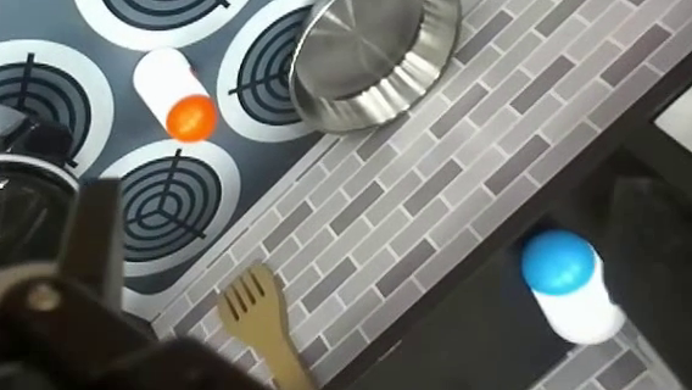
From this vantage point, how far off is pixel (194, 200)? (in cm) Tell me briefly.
From the lens, pixel (194, 200) is about 59.9 centimeters away.
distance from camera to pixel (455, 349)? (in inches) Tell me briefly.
Relative to the camera, pixel (455, 349) sits at a depth of 17.1 inches.
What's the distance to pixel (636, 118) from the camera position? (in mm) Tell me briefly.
Pixel (636, 118) has a depth from the camera of 389 millimeters.
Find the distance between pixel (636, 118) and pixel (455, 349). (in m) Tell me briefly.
Measured in 3D, the distance from pixel (636, 118) to pixel (455, 349) is 0.132 meters.
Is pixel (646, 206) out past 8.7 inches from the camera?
No.
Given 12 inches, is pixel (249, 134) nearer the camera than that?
No.
